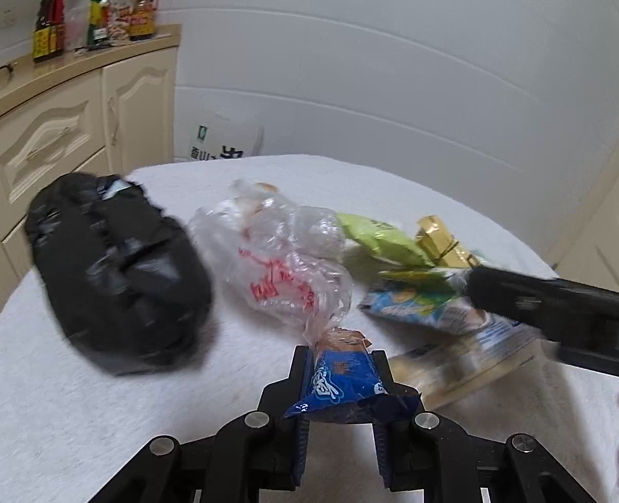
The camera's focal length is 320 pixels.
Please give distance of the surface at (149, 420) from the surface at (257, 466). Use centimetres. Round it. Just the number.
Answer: 8
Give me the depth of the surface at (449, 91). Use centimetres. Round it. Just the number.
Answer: 74
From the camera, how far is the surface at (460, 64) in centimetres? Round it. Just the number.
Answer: 69
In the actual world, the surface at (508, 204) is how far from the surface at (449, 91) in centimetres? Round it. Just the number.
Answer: 38
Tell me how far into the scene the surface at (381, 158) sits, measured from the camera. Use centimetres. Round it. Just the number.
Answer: 90
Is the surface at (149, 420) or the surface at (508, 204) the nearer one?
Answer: surface at (149, 420)
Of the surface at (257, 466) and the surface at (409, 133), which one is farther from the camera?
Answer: surface at (409, 133)
